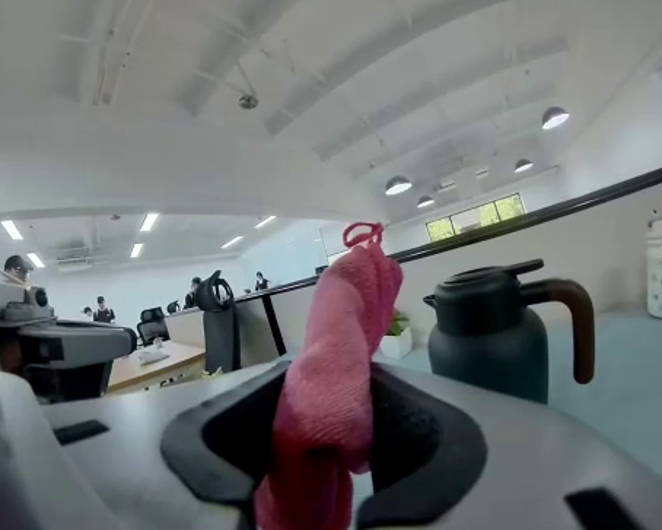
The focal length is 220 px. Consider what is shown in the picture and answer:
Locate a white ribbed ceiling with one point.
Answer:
[344,31]

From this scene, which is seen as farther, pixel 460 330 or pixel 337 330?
pixel 460 330

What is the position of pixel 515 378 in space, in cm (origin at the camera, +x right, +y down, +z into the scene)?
(17.0, 10.7, 15.8)

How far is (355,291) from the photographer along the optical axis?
110mm

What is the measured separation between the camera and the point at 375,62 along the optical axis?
2.279 metres

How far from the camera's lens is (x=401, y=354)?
52.7 centimetres

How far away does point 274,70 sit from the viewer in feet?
7.181

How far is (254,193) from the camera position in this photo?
2.999m

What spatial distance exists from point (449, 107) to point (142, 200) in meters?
5.117

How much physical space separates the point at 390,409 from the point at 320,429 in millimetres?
28

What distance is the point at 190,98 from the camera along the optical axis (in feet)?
6.830

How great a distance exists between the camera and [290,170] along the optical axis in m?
3.655

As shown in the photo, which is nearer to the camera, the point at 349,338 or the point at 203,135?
the point at 349,338

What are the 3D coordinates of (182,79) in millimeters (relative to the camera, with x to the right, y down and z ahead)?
(-1730, -2134, 1768)

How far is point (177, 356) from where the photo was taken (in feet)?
3.910

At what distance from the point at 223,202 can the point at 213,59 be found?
173.4 cm

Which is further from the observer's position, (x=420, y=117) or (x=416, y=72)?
(x=420, y=117)

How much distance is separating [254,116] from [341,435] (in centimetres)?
383.0
